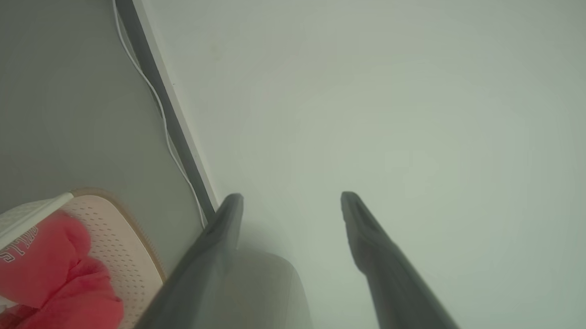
**The point at x=426, y=15 closer than 0.27 m to the lens? Answer in JSON.**
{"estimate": false}

**So how far away from us is the point at x=337, y=289 in this picture? Report lengths in m. Answer in JSON.**
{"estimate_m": 0.950}

**Given the point at x=252, y=129 and the point at x=103, y=120, return the one farther from the camera. Answer in JSON.**
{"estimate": "point at x=252, y=129"}

**Depth reading at the point at x=51, y=123? Report lengths in m. Answer in JSON.**
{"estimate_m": 0.424}

**Tell me the distance from the viewpoint to the point at x=449, y=219. Report lengths in m. Answer in JSON.**
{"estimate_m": 0.702}

**How far is the point at x=31, y=40 from me, looking through this camera? Report lengths in m. Answer in JSON.**
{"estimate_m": 0.405}

